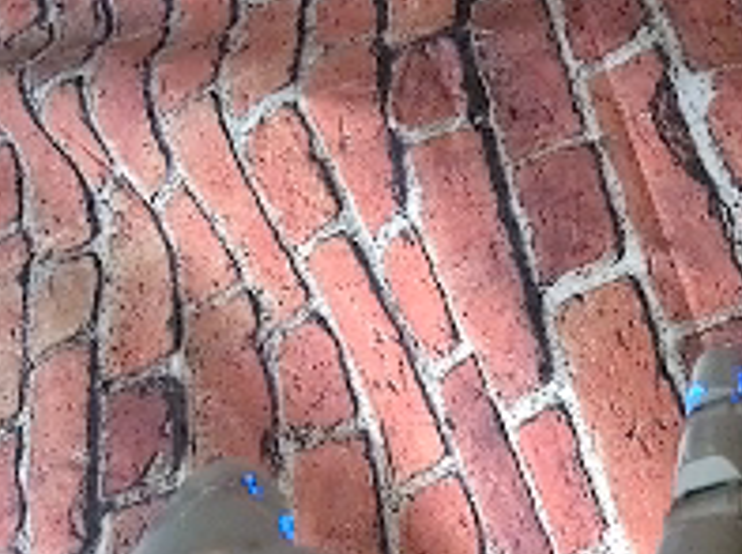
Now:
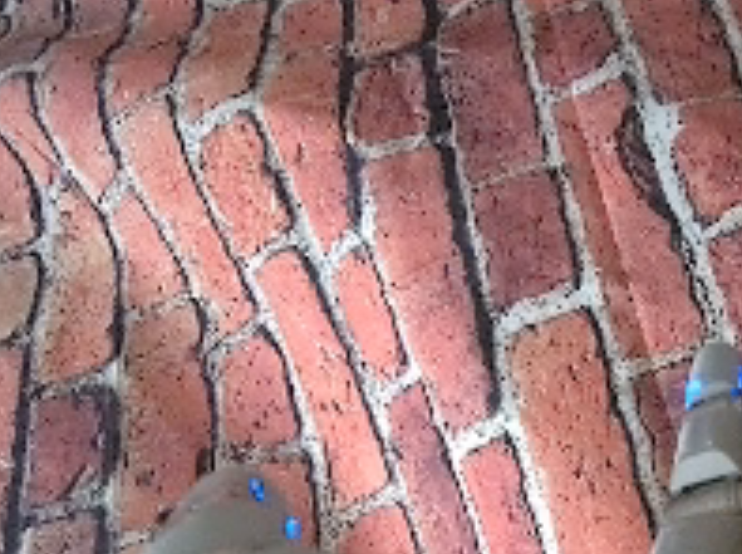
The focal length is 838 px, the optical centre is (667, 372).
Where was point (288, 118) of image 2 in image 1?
[330, 108]
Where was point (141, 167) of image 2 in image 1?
[190, 164]
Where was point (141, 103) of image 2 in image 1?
[187, 102]
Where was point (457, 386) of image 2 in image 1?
[509, 357]
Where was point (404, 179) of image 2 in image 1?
[447, 160]
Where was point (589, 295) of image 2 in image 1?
[632, 263]
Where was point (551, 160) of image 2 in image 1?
[589, 134]
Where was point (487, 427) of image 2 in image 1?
[541, 396]
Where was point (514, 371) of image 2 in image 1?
[563, 340]
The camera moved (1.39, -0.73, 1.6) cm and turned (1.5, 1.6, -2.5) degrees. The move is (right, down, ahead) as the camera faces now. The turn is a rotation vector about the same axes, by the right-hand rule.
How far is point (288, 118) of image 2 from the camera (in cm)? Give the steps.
Same point in image 1: (330, 108)
Lens distortion: small, but non-square pixels can throw off triangulation
Depth ≈ 60.6 cm
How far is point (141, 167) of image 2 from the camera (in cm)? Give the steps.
Same point in image 1: (190, 164)
Lens distortion: small, but non-square pixels can throw off triangulation
Depth ≈ 65.7 cm
